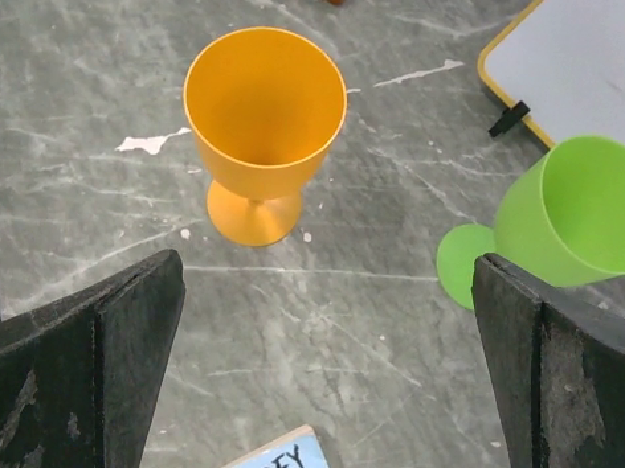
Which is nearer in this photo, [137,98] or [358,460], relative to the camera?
[358,460]

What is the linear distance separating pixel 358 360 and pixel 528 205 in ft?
0.597

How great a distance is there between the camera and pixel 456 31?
1.645 ft

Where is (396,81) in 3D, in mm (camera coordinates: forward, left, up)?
(474, -79, 143)

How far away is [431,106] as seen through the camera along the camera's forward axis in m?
0.472

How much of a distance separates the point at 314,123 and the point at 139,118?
18.2 cm

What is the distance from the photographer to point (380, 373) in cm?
40.0

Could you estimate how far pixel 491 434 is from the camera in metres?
0.399

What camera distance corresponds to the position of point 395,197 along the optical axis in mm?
442

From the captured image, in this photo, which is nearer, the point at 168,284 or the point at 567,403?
the point at 567,403

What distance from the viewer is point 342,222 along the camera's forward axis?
0.429 meters

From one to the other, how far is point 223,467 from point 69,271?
17.6 cm

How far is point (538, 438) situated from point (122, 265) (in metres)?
0.346

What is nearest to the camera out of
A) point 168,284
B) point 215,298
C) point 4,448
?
point 4,448

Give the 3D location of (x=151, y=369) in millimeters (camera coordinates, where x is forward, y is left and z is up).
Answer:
(128, 38, -32)

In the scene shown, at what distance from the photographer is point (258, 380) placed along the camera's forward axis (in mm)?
387

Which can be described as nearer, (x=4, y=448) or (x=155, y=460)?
(x=4, y=448)

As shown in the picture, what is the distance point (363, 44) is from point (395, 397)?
0.314m

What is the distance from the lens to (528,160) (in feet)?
1.549

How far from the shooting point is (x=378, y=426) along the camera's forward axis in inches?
15.32

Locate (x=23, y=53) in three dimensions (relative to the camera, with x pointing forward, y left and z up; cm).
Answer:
(42.9, 23.6, 14.8)

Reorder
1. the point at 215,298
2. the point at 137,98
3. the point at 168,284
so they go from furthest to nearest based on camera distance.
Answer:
the point at 137,98 → the point at 215,298 → the point at 168,284

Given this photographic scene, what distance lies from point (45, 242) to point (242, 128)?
175mm
